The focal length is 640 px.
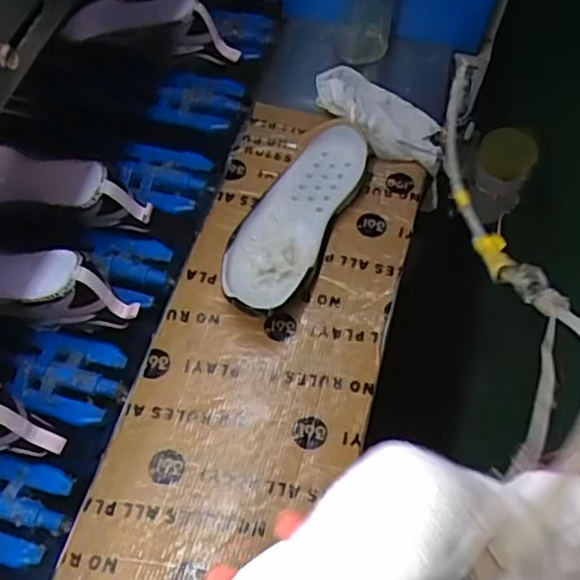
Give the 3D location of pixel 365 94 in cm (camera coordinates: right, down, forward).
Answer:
(9.4, -24.3, 79.6)

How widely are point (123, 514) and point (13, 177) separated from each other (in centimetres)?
38.7

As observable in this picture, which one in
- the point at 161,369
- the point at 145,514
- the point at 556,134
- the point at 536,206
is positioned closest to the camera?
the point at 145,514

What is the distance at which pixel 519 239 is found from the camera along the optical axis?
97.2 centimetres

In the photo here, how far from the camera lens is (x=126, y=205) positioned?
701 millimetres

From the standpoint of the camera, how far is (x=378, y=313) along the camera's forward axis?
68.4 cm

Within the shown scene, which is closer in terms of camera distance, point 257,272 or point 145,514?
point 145,514

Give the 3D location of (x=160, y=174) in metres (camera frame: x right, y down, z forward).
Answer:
(-0.162, -0.143, 0.792)

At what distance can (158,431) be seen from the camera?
1.995ft

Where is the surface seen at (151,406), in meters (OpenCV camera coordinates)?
(-0.136, 0.114, 0.621)

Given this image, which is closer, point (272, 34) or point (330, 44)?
point (330, 44)

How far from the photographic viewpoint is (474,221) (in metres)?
0.506

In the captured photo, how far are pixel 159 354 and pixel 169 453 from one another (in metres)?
0.103

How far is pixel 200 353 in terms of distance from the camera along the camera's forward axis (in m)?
0.651

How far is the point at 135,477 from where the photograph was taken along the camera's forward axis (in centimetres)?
58.6

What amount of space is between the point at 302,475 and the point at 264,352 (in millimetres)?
131

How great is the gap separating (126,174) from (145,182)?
28mm

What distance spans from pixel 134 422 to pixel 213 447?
0.263 ft

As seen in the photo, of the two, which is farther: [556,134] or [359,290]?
[556,134]

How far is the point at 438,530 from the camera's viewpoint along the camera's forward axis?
18.1cm

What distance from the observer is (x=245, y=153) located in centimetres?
77.3

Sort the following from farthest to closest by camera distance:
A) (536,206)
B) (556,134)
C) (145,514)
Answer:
(536,206) → (556,134) → (145,514)

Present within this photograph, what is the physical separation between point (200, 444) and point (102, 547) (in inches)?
4.85
